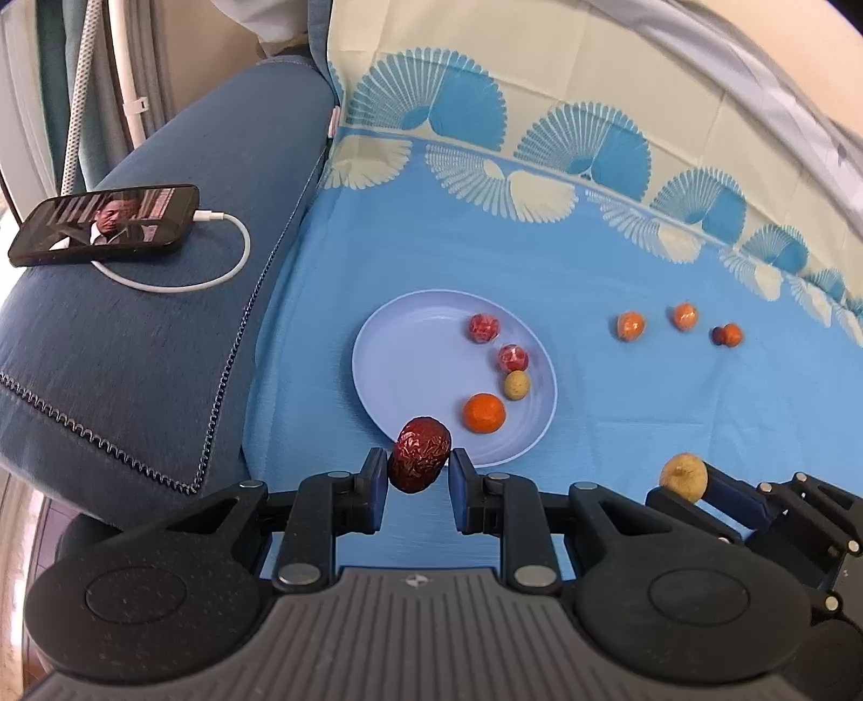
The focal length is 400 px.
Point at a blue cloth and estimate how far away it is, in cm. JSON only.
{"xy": [619, 431], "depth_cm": 38.9}
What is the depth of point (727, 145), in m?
0.538
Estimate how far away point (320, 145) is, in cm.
52.3
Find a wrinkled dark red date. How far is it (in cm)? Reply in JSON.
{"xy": [419, 454], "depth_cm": 14.4}
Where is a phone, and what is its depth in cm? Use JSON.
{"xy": [105, 223], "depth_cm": 21.1}
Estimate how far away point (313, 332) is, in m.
0.392
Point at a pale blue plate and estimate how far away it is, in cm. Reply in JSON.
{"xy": [409, 355], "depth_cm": 39.4}
